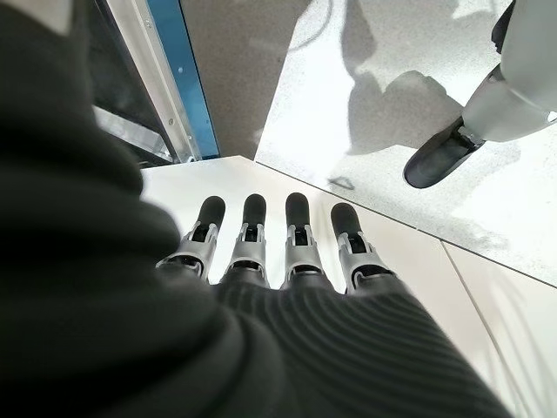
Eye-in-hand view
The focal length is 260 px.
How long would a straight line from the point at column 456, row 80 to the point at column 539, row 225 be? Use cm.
27.9 cm.

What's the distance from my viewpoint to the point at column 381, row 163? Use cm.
49.9 cm.

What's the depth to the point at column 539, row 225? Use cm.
41.7 cm.

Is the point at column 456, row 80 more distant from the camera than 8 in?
Yes.

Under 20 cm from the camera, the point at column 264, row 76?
No.

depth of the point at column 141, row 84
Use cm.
30.9 cm.

